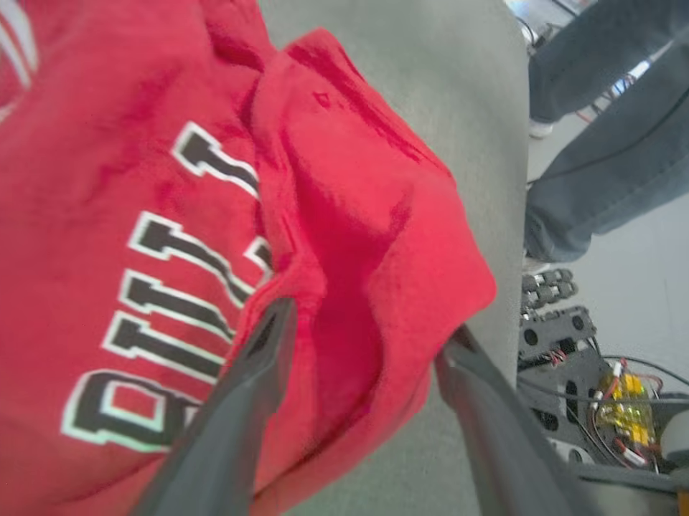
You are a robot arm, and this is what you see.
The point at column 505, row 116 lies at roughly 30.8 cm from the camera.
The distance separating the point at column 550, row 363 and the point at column 644, row 389 is roughly 17.7 cm.
The point at column 367, row 480 and the point at column 250, row 199 differ in depth, and the closer of them is the point at column 250, row 199.
Along the camera's viewing axis, the point at column 482, row 175 is 26.0 cm out.
The vector from the point at column 367, row 480 to the point at column 250, row 199 has a length of 12.6 cm.
